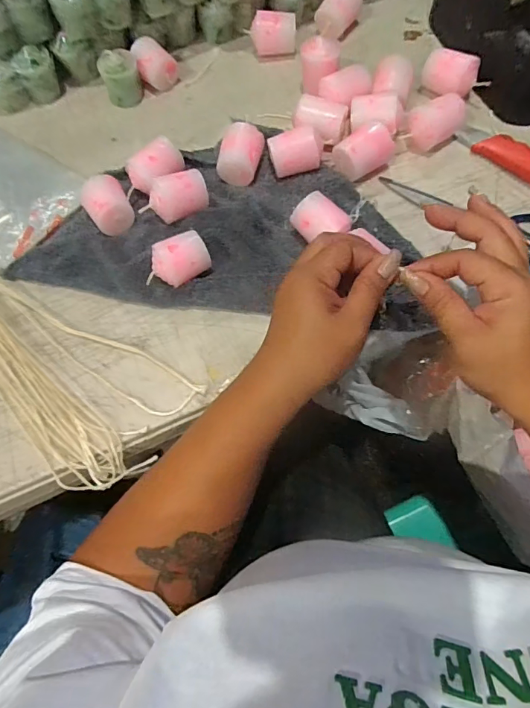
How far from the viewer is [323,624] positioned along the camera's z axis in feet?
0.64

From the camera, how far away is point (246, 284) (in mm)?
353

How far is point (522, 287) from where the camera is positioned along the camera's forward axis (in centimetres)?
26.0

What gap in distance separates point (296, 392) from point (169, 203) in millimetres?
207

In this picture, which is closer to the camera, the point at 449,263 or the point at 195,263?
the point at 449,263

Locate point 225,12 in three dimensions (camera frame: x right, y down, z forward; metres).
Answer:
(-0.041, -0.361, 0.472)

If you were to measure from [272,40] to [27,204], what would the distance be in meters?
0.30

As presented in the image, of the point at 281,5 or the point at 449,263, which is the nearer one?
the point at 449,263

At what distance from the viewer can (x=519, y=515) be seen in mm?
378

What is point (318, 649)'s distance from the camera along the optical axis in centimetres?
18.7

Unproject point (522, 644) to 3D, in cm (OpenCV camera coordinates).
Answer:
(11.3, 12.8, 19.6)

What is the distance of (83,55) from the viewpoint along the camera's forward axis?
1.527 feet

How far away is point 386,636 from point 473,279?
0.20 meters

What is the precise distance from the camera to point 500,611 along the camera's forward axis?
212 millimetres

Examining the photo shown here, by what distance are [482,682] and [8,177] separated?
503 mm

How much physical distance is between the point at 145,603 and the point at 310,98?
42.1cm

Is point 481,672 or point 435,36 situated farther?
point 435,36

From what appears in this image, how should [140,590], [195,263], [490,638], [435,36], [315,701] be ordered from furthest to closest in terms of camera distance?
[435,36] → [195,263] → [140,590] → [490,638] → [315,701]

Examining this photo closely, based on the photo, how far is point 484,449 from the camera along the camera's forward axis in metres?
0.39

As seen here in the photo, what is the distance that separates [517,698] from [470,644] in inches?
1.03

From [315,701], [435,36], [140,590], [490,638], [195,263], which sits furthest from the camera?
[435,36]

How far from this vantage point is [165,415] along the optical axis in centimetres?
34.4

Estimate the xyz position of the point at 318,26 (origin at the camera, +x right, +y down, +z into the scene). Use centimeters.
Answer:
(5.8, -35.2, 48.0)
